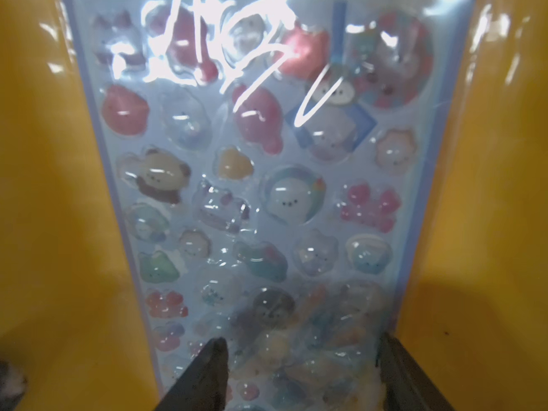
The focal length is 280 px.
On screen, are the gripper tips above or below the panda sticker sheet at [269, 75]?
below

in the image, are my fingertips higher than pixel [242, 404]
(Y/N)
Y

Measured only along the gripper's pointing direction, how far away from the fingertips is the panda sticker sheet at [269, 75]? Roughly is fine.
0.01 meters

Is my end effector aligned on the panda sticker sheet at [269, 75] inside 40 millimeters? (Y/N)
N

